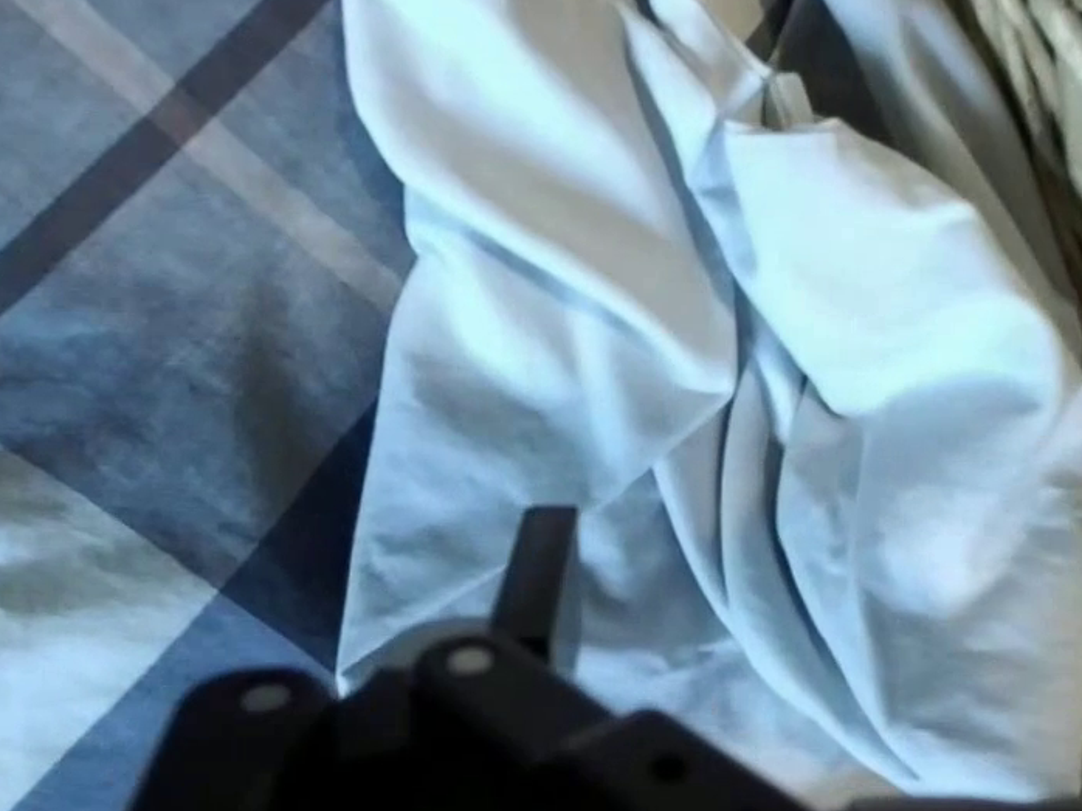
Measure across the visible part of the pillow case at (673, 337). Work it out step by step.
True size ≈ 15.7 cm
Edges: (388, 336), (1077, 340)
Size in pixels = √((1077 - 388)² + (340 - 336)²) = 689 px
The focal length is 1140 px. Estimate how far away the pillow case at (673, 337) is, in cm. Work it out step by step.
Distance from the camera = focal length × true size / size in pixels = 1140 × 15.7 / 689 = 26.0 cm
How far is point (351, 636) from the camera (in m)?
0.267
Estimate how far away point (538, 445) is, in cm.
27.1
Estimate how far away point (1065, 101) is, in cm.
24.6
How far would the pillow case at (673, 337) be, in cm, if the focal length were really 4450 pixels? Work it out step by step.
Distance from the camera = focal length × true size / size in pixels = 4450 × 15.7 / 689 = 101.4 cm
